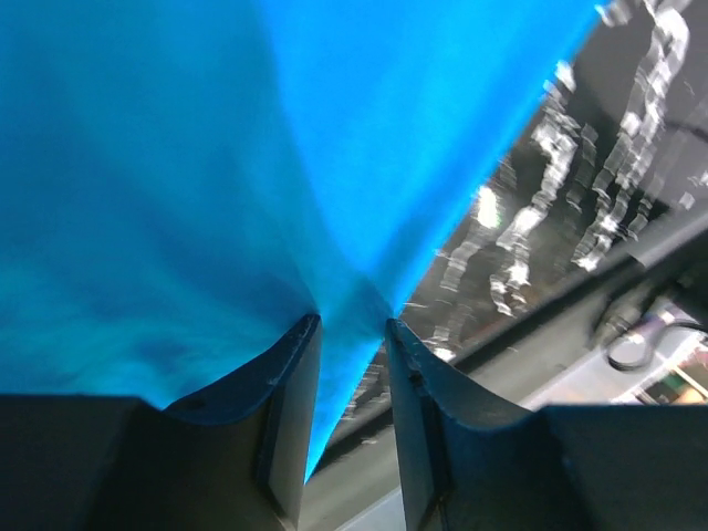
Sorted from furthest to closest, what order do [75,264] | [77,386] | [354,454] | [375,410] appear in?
[354,454], [375,410], [77,386], [75,264]

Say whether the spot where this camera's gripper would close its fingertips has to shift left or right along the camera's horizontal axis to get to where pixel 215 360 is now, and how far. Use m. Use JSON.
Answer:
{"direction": "left", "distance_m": 0.045}

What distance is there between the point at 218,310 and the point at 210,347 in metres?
0.017

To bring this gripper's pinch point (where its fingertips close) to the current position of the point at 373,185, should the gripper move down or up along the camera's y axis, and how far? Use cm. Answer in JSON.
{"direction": "up", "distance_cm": 4.4}

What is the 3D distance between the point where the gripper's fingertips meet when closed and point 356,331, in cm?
1.9

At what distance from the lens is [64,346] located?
11.4 cm

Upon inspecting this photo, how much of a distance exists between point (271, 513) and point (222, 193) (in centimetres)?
7.1

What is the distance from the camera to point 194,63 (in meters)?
0.084

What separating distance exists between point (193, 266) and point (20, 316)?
41 mm

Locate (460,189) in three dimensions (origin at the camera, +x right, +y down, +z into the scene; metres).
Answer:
(0.035, -0.027, 0.145)

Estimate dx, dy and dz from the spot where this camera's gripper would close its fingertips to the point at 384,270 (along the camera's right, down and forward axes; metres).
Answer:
(0.012, -0.019, 0.003)

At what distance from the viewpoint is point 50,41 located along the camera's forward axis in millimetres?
72

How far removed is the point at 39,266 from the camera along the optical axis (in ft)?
0.314

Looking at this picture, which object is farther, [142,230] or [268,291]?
[268,291]

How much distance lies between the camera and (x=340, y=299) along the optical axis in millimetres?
152

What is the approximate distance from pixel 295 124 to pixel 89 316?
7.3 cm

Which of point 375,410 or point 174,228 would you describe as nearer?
point 174,228

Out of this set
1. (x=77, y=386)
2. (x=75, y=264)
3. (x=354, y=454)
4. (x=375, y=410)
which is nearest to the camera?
(x=75, y=264)

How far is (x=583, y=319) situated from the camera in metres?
0.309

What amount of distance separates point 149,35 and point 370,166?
6.1 centimetres

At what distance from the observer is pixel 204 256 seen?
0.376 ft

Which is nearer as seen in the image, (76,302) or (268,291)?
(76,302)

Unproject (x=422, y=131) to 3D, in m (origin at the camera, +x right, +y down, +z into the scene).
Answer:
(0.019, -0.039, 0.121)

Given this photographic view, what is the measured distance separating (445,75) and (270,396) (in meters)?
0.091

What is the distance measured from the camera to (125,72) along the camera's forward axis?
0.262ft

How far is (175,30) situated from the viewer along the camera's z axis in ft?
0.257

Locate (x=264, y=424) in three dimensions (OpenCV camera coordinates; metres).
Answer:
(-0.014, 0.023, 0.064)
